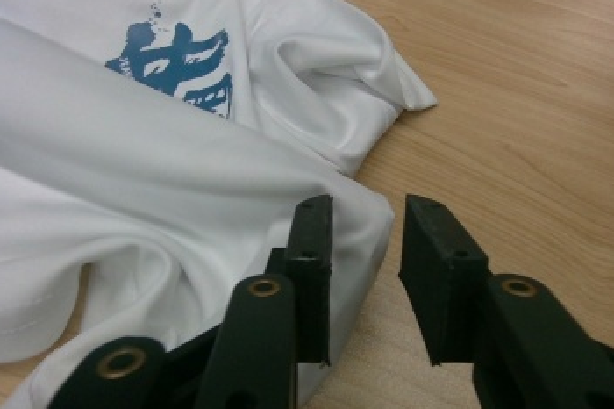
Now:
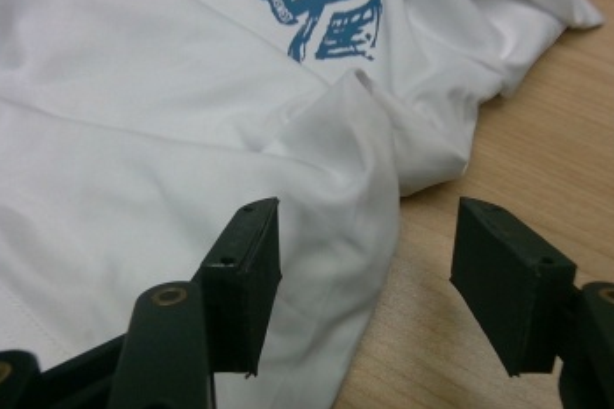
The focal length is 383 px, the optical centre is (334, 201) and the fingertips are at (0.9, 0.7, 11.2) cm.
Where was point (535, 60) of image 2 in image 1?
[372, 147]
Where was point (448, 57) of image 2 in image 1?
[291, 144]
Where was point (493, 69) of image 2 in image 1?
[330, 160]
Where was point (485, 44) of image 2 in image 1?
[326, 131]
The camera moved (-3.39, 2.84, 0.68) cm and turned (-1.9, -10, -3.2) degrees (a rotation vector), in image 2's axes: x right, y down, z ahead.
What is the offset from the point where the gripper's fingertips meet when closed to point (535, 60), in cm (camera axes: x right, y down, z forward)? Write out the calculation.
In image 1: (372, 147)
Lens distortion: small
Corrected for the turn = (372, 147) rotated by (1.9, 10, 3.2) degrees = (445, 136)
Parallax in x = 445 - 535 = -90 px
Pixels from centre = 445 - 334 = 111 px
Depth = (focal length × move right - pixels from centre × move ahead) / parallax = (383 × (-3.39) - 111 × 0.68) / (-90) = (-1298.37 - 75.48) / (-90) = -1373.85 / (-90) = 15.3 cm
Right of the camera = (x - centre x) × depth / focal length = (535 - 334) × 15.3 / 383 = 8.0 cm
Down from the camera = (y - centre y) × depth / focal length = (60 - 201) × 15.3 / 383 = -5.6 cm
Offset = (right, down, depth) - fingertips = (8.0, -5.6, 15.3) - (0.9, 0.7, 11.2) = (7.1, -6.3, 4.1) cm
Would closing now pinch that exact spot? no
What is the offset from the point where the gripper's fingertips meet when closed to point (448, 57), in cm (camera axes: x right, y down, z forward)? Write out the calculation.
In image 1: (291, 144)
Lens distortion: small
Corrected for the turn = (291, 144) rotated by (1.9, 10, 3.2) degrees = (362, 131)
Parallax in x = 362 - 448 = -86 px
Pixels from centre = 362 - 334 = 28 px
Depth = (focal length × move right - pixels from centre × move ahead) / parallax = (383 × (-3.39) - 28 × 0.68) / (-86) = (-1298.37 - 19.04) / (-86) = -1317.41 / (-86) = 15.3 cm
Right of the camera = (x - centre x) × depth / focal length = (448 - 334) × 15.3 / 383 = 4.6 cm
Down from the camera = (y - centre y) × depth / focal length = (57 - 201) × 15.3 / 383 = -5.8 cm
Offset = (right, down, depth) - fingertips = (4.6, -5.8, 15.3) - (0.9, 0.7, 11.2) = (3.7, -6.5, 4.1) cm
Would closing now pinch that exact spot? no
